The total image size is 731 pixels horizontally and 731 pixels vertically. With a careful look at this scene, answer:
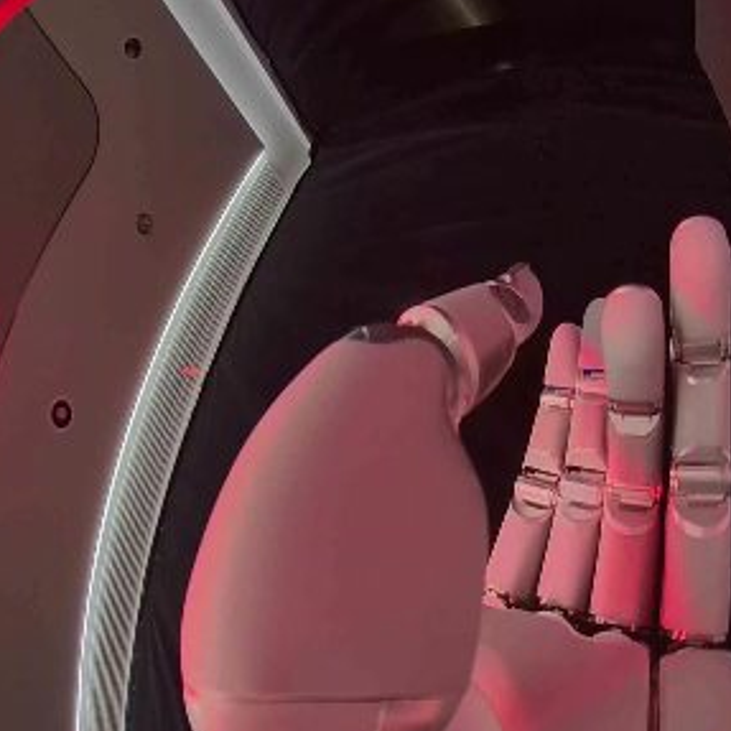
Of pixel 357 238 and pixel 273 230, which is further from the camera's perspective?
pixel 273 230

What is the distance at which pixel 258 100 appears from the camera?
1.810 metres

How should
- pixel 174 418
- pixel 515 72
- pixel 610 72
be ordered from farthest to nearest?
pixel 174 418 > pixel 515 72 > pixel 610 72

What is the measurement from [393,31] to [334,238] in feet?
2.605

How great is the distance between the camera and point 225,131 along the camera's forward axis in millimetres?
1747

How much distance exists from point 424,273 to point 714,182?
0.795m

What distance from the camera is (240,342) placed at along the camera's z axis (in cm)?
144.7

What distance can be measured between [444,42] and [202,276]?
132.5 centimetres

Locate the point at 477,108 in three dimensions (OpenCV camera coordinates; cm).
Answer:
(36.5, -77.5, 111.9)

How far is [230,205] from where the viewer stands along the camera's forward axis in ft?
5.523

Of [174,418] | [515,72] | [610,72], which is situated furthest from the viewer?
[174,418]

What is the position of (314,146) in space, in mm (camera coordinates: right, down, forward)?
(-324, -971, 1847)

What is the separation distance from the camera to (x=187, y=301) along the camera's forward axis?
5.072ft

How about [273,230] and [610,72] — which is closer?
[610,72]

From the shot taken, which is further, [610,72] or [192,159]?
[192,159]

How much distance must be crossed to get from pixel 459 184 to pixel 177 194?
4.561ft

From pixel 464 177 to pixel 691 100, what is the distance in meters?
0.741

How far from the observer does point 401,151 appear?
4.208 feet

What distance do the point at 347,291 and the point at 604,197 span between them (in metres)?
0.778

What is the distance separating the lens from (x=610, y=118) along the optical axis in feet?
2.473

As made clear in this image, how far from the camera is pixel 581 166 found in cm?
75.5

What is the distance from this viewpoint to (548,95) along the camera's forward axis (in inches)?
36.84

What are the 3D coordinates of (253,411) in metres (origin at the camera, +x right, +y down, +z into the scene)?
(-0.396, 0.120, 1.208)
